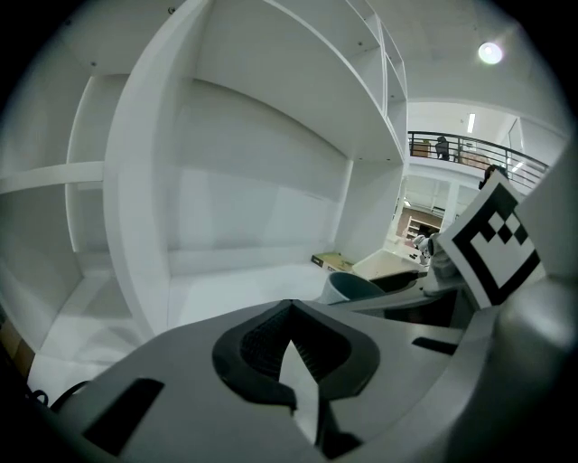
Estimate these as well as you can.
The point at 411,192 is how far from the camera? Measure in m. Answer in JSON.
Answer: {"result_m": 3.651}
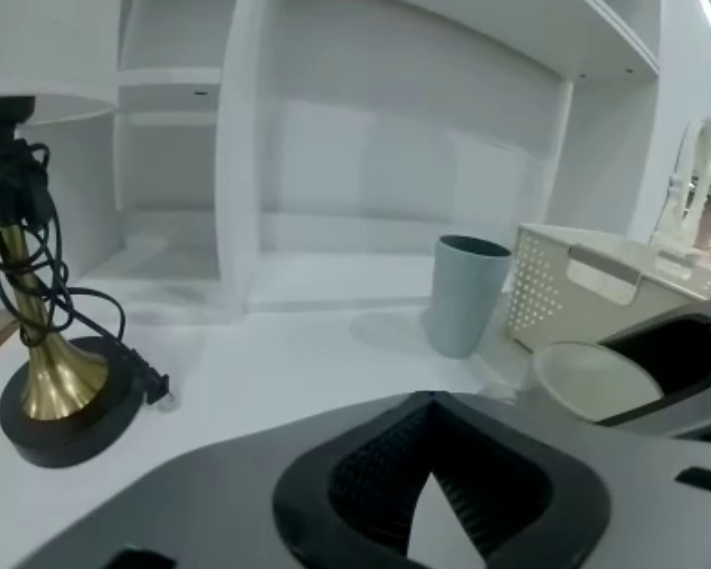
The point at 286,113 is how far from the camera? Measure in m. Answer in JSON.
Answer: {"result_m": 0.441}
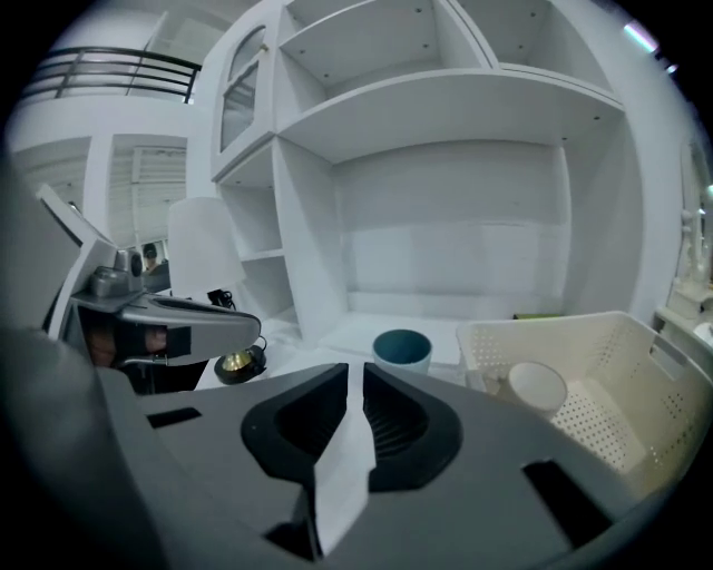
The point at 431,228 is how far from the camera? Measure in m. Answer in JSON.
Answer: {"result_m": 0.435}
